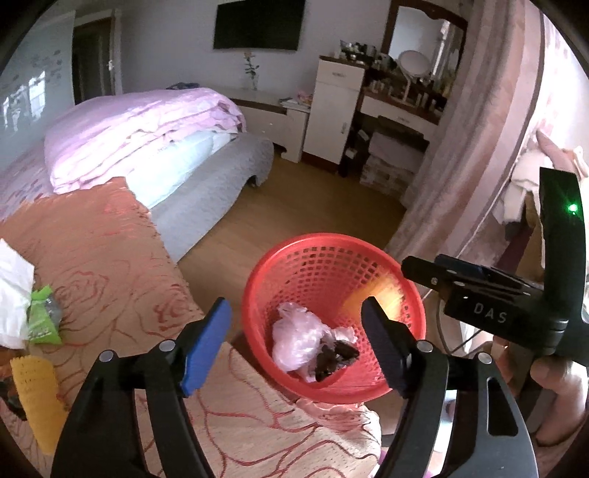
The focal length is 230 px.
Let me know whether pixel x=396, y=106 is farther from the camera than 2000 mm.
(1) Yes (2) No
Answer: (2)
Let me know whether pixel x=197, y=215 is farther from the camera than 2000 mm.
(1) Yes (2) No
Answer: (2)
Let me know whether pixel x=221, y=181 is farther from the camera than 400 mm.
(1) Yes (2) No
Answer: (1)
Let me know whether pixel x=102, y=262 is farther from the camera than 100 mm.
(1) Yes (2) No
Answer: (1)
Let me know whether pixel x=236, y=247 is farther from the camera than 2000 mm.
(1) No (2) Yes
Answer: (1)
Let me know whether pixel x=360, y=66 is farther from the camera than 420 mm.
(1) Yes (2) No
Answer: (1)
